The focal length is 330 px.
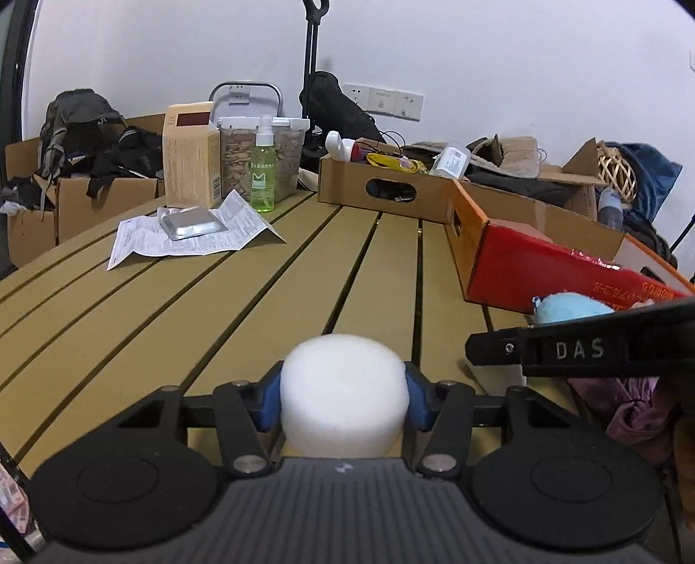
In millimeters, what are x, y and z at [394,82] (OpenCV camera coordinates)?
(146, -631, 877)

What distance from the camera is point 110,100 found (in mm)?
1004

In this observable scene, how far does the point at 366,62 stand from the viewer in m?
0.862

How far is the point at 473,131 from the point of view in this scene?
0.894 meters

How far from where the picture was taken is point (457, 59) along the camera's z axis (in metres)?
0.795

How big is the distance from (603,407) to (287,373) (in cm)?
19.3

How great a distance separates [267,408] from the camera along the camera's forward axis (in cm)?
10.2

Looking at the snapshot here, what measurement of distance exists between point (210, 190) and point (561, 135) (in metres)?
1.040

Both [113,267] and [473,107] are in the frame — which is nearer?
[113,267]

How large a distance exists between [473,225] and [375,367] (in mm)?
188

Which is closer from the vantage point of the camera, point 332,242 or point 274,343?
point 274,343

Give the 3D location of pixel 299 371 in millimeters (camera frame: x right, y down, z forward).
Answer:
(-19, 35, 123)

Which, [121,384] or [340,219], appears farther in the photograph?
[340,219]

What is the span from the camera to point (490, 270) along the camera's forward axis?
0.241 metres

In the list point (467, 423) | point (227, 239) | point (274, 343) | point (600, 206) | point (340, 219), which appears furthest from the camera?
point (600, 206)

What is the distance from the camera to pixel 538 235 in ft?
1.186

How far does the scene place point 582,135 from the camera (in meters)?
0.789

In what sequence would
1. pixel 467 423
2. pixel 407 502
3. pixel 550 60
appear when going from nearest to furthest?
pixel 407 502 → pixel 467 423 → pixel 550 60

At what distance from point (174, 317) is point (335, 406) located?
0.481 ft

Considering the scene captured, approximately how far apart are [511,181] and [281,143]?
396 millimetres

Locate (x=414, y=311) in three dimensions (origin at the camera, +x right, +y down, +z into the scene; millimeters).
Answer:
(51, 22, 244)

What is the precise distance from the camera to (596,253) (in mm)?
411

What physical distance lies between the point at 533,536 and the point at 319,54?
1159mm
